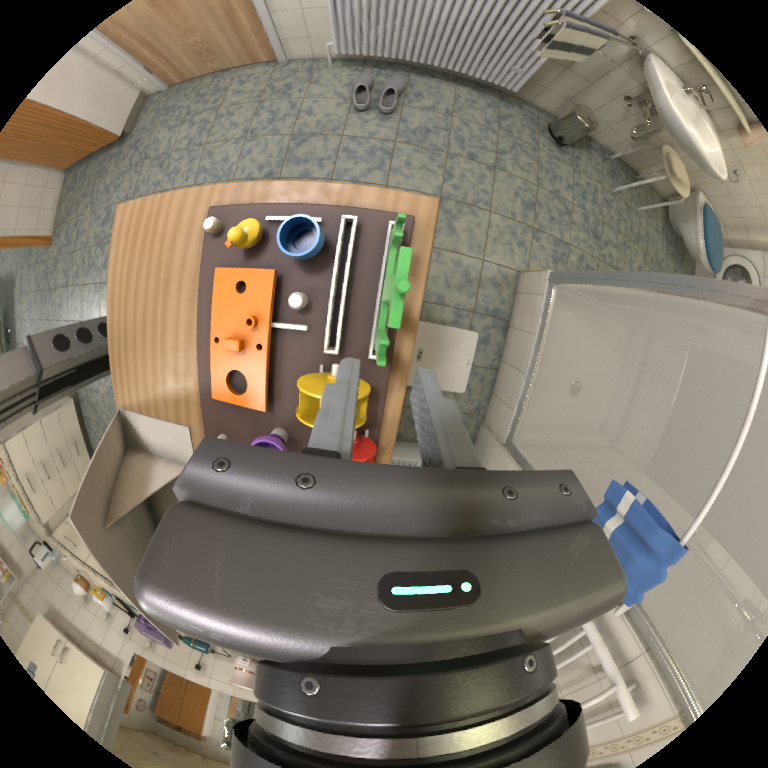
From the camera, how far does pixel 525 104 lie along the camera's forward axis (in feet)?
2.645

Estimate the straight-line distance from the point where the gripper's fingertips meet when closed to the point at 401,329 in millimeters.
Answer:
220

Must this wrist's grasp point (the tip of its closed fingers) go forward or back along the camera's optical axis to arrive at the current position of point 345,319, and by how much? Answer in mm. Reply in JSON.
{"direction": "forward", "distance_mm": 192}

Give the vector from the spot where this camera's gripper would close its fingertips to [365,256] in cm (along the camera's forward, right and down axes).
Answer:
(16.7, -2.4, -15.6)

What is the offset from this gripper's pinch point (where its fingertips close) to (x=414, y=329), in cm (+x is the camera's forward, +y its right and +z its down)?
(20.9, 3.9, -7.0)

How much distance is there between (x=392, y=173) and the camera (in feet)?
3.185

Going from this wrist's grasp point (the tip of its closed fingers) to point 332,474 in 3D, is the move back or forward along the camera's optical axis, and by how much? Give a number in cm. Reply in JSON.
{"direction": "back", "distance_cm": 9.2}

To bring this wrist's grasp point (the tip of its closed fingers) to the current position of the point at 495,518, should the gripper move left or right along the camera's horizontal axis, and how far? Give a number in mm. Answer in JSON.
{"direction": "right", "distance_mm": 24}

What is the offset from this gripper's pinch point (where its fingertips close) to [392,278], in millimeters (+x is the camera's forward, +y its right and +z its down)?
(47, 5, -77)

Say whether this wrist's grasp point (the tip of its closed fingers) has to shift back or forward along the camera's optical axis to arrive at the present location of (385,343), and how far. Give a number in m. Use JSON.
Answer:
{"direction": "forward", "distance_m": 0.091}

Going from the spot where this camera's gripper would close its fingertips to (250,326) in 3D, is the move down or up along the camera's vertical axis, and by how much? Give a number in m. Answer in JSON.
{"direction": "up", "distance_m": 0.069}

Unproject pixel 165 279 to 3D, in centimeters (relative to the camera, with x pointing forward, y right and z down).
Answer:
(31.0, -33.5, -16.0)

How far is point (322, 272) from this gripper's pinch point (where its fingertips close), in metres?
0.233

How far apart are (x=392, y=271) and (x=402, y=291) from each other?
152 millimetres

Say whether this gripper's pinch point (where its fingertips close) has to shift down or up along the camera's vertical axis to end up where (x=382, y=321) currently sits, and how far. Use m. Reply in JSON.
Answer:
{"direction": "up", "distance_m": 0.068}

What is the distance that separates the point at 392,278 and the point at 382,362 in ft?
0.258

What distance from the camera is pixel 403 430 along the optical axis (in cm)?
136.7

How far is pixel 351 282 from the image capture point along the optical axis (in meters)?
0.330

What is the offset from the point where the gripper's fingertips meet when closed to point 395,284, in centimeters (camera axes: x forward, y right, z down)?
(2.1, 0.6, -6.3)

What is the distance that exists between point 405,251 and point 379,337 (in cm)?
10.7
